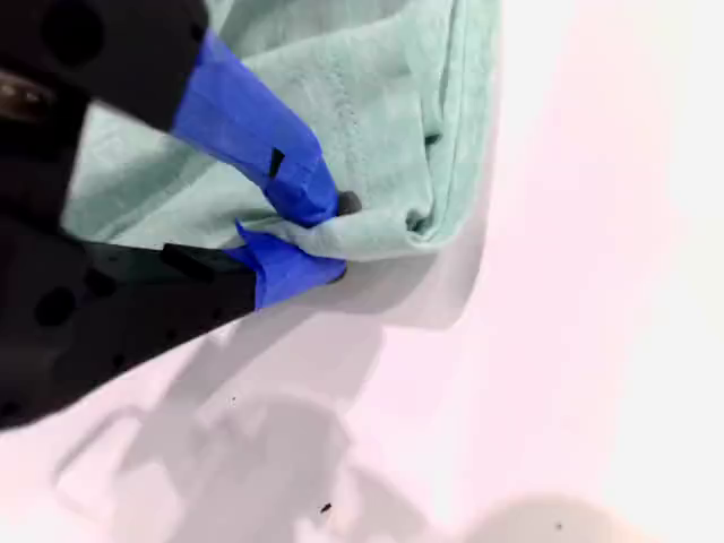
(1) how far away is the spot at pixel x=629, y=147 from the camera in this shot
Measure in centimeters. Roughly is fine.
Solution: 17 cm
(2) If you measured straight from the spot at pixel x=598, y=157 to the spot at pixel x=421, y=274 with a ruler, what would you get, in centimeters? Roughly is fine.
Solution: 8 cm
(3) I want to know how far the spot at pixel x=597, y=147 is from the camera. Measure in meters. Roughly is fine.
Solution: 0.17 m
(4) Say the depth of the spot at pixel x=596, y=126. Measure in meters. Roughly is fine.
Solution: 0.17 m
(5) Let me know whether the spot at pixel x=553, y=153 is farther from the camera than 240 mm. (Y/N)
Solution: N
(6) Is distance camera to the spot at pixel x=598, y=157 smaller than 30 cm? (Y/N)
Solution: Y
